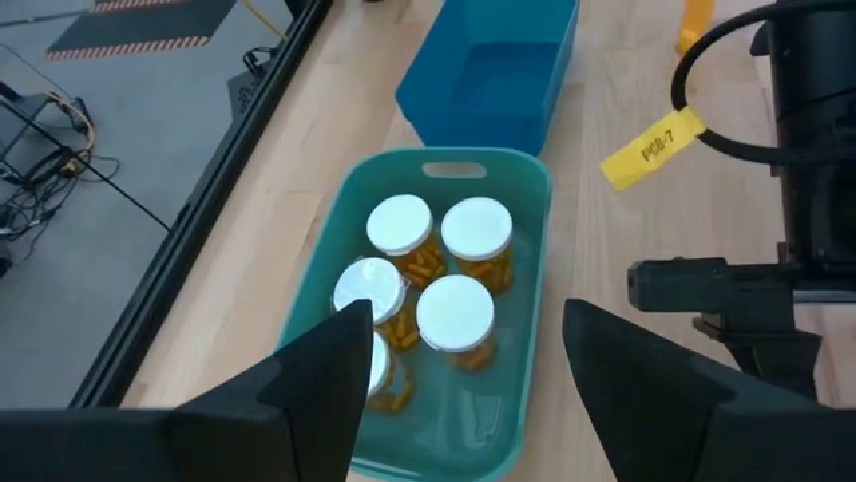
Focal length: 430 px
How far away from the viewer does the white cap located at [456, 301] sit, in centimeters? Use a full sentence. From the lens, the white cap located at [456, 301] is about 24.9 centimeters away.
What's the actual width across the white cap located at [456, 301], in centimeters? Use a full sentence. The true width of the white cap located at [456, 301] is 4.4 centimeters.
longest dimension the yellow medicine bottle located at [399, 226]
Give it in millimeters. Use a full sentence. The true length of the yellow medicine bottle located at [399, 226], not its pixel size, is 67 millimeters.
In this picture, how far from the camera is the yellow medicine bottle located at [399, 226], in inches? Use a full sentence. The yellow medicine bottle located at [399, 226] is at a depth of 11.3 inches.
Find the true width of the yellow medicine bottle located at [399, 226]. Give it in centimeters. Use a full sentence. The yellow medicine bottle located at [399, 226] is roughly 3.8 centimeters across.
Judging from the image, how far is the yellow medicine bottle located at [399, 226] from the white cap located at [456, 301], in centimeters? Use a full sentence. The distance from the yellow medicine bottle located at [399, 226] to the white cap located at [456, 301] is 6.9 centimeters.
